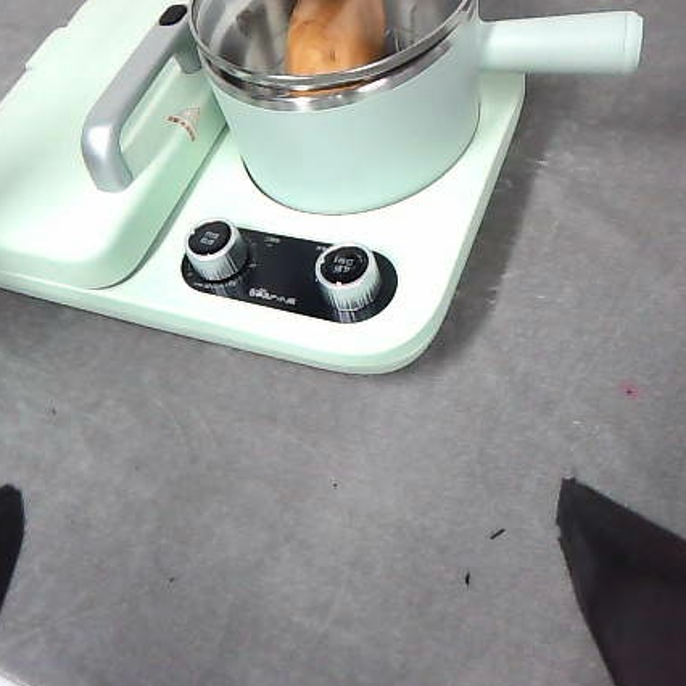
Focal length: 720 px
Input: Which way should you move, and how far in each direction, so you point directly at the potato at (329, 26)? Measure in cm. Leave out the unit. Positive means right and up.
Output: +2.1, +8.4
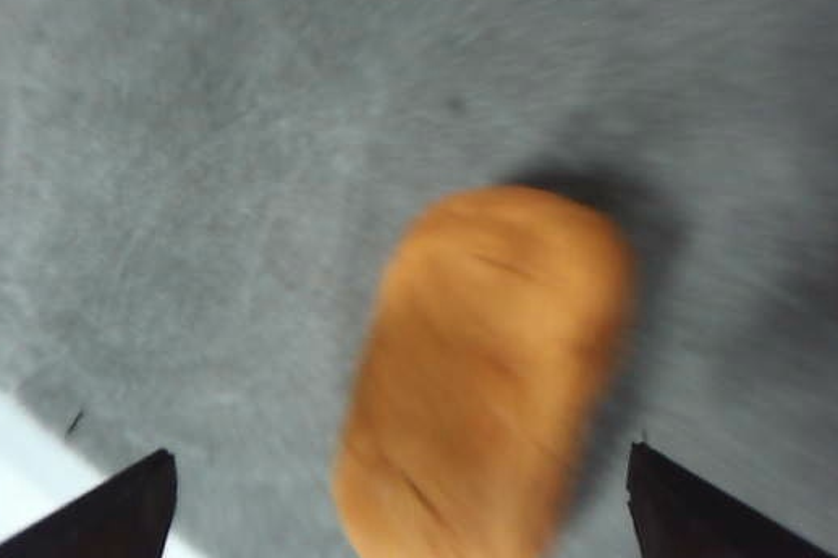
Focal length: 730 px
Input: Which way should you move, and how far in each direction, so you point directly at the potato at (486, 395)? Measure in cm. Leave out the unit. Count right and up as positive.
Output: +1.4, +0.9
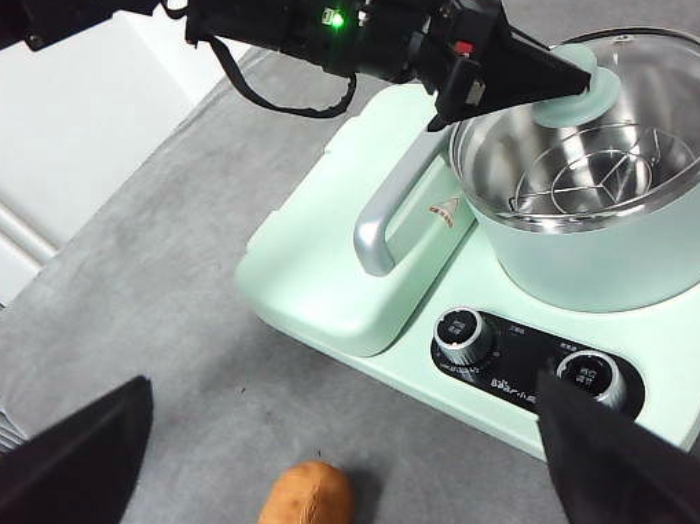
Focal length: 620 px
Input: Which way should you move, and how far in each direction, so you point directly at the orange-brown potato at (301, 517)? Measure in cm. Leave out the unit. Positive means right and up.
Output: -2.7, -23.2
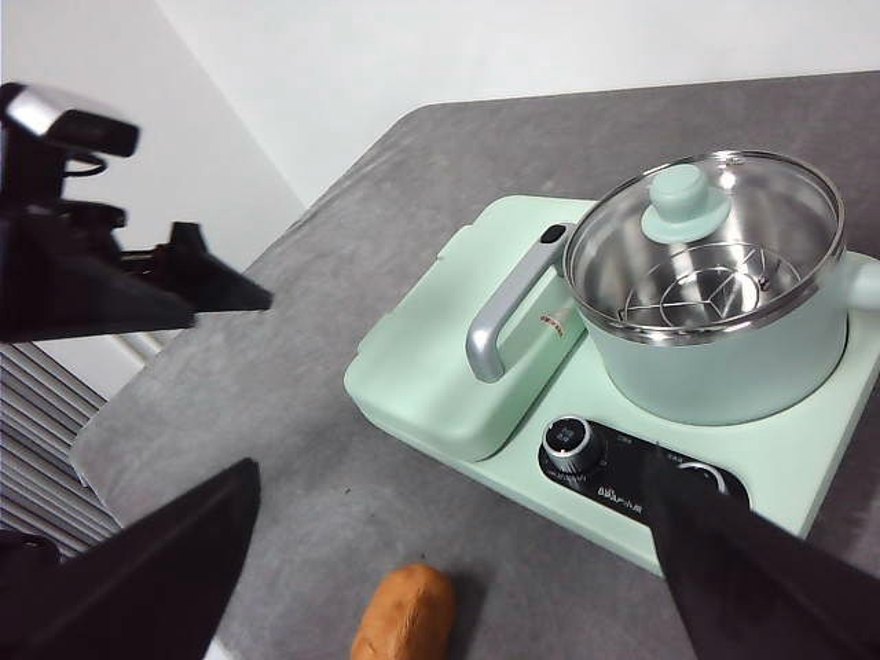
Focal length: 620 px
Input: Which way should you move, and how far in each direction, so you point directly at the potato at (402, 613)? Measure in cm. Leave out the unit. Count right and up as positive.
Output: -3.2, -24.4
